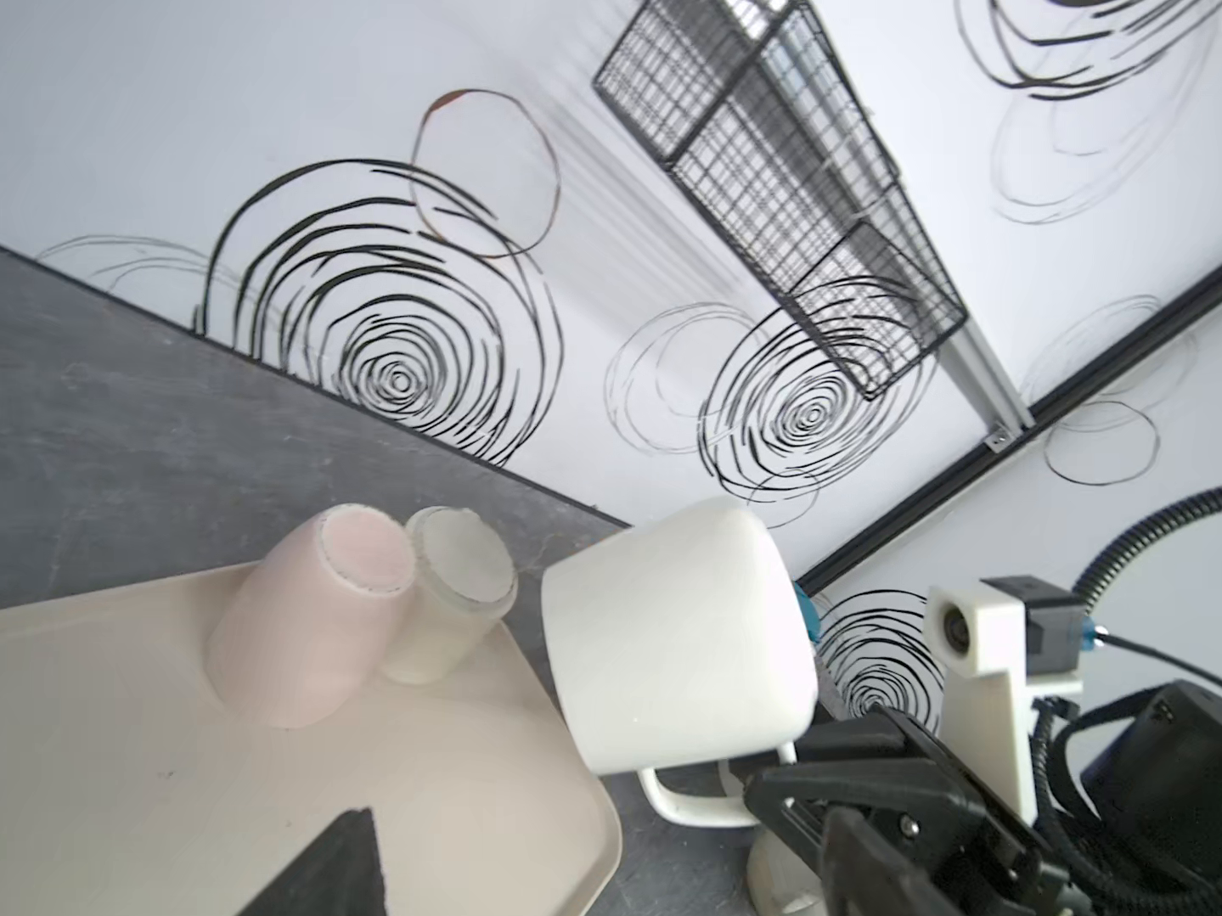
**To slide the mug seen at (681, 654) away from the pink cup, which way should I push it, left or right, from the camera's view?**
right

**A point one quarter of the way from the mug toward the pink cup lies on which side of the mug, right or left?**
left

